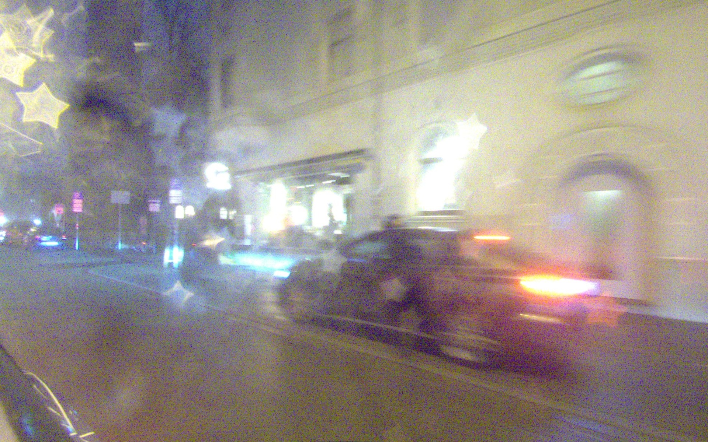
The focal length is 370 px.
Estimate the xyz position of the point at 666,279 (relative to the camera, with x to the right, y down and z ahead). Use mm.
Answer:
(4947, 900, 5717)

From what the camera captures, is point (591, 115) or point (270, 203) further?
point (270, 203)

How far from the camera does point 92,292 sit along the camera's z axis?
8.29 metres

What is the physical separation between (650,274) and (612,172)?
1.77 m

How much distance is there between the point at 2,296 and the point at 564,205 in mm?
11585

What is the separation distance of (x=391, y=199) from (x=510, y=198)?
2836mm

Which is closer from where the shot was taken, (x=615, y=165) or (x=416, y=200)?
(x=615, y=165)

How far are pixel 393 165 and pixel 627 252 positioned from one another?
4.96 m

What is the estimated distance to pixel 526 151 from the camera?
709 cm

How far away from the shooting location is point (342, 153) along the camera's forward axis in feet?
32.3

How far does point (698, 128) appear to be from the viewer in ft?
18.1

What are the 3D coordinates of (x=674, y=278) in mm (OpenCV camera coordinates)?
(4958, 865, 5586)

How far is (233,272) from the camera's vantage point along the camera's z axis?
1159cm

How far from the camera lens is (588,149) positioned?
21.1 feet

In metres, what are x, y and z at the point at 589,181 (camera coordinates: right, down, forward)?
(4.35, -0.68, 6.64)

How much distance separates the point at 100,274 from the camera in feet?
37.6

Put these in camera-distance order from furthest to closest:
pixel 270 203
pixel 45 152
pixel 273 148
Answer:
pixel 45 152, pixel 270 203, pixel 273 148

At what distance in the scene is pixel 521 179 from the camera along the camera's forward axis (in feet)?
23.4

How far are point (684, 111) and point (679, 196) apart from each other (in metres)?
1.27

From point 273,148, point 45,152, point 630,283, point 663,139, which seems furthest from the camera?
point 45,152

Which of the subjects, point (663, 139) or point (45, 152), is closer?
point (663, 139)

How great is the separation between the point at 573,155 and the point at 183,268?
12.1 meters

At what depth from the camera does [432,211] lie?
341 inches
